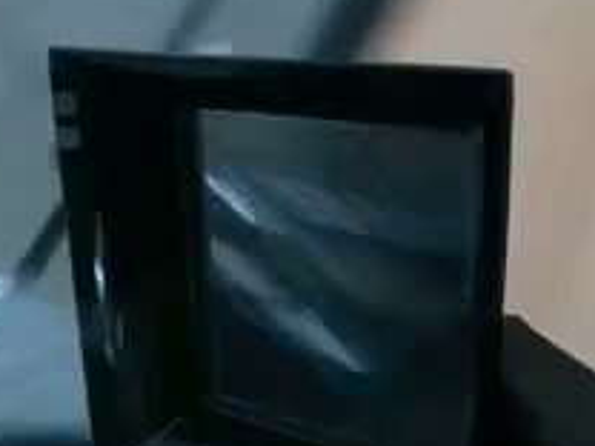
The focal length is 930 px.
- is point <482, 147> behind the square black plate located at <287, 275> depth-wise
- No.
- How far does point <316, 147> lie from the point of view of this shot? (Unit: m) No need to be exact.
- About 0.12 metres.
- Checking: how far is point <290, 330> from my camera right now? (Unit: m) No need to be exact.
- Roughly 0.13 metres from the viewpoint.
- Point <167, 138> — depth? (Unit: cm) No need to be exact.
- It's about 13 centimetres away.
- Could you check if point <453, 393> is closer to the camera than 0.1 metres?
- Yes.
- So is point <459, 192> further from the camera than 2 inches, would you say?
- Yes.
